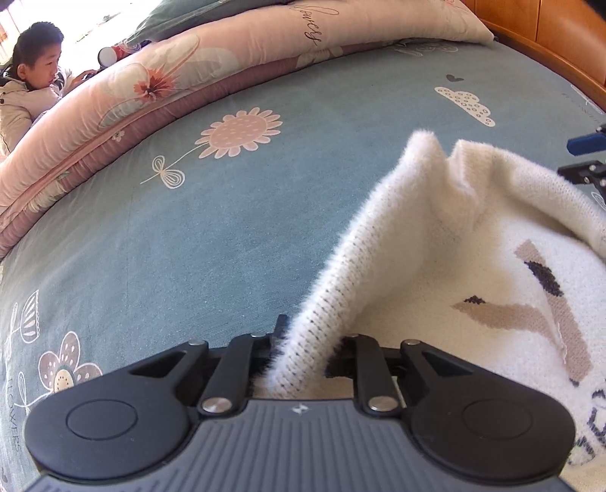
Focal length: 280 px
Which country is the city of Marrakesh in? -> Morocco
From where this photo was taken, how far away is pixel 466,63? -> 46.3 cm
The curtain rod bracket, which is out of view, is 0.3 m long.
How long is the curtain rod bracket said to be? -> The curtain rod bracket is said to be 0.3 m long.
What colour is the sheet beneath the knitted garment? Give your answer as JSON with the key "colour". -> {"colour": "grey-blue"}
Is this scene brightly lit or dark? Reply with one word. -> Bright
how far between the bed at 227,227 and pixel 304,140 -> 17.0 cm
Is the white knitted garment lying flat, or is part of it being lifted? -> Part of it is lifted up, pinched in the gripper.
